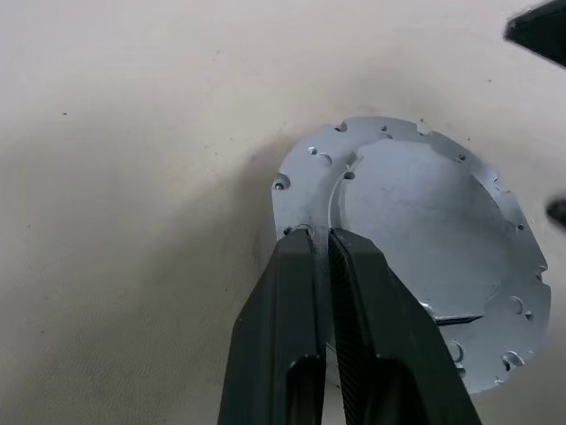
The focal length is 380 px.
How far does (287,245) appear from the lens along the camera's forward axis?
0.284 feet

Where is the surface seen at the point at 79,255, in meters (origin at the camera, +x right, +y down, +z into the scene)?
(-0.064, 0.013, 0.118)

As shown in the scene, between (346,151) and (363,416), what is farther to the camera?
(346,151)

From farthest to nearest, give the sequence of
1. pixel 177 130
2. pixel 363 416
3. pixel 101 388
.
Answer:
pixel 177 130 → pixel 101 388 → pixel 363 416

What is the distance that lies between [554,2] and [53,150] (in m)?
0.175

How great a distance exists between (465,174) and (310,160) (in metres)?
0.054

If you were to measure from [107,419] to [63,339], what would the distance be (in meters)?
0.025

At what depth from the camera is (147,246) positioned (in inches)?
4.91

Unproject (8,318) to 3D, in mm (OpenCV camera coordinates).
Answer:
(-77, 30, 106)

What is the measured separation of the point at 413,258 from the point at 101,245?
0.315ft

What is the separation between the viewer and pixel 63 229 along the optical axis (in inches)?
4.77

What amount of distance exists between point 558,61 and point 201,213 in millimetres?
133

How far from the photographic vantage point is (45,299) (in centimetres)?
11.0

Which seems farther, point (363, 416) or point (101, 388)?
point (101, 388)

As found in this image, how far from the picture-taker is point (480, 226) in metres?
0.118

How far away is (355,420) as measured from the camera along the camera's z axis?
0.226 feet

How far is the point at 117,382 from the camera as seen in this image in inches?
4.10

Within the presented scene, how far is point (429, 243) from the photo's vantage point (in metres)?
0.110

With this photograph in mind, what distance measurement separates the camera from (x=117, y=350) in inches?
4.25

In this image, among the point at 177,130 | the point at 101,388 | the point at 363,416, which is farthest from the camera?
the point at 177,130

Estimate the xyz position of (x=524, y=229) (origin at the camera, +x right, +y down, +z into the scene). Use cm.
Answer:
(7.9, 0.5, 12.2)

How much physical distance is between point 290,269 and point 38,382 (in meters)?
0.079

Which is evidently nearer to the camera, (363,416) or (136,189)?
(363,416)
